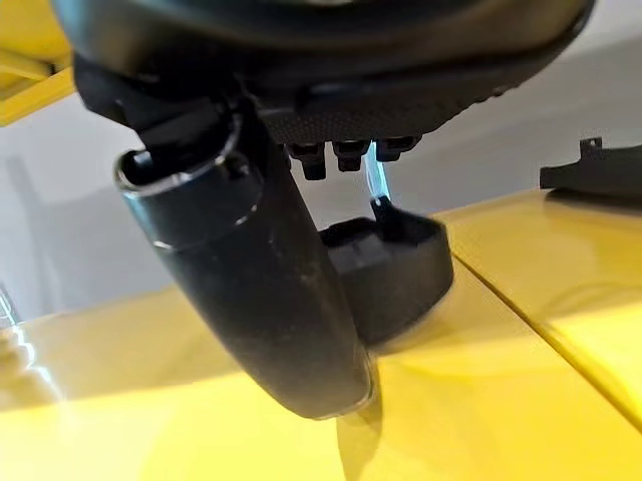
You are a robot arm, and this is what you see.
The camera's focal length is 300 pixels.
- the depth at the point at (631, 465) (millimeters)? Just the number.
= 71
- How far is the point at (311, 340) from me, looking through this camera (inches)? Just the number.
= 2.8
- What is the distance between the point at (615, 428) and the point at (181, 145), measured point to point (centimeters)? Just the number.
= 12.8
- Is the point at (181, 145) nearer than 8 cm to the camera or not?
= yes
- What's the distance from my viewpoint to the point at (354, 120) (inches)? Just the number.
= 2.6
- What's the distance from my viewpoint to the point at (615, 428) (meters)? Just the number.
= 0.080
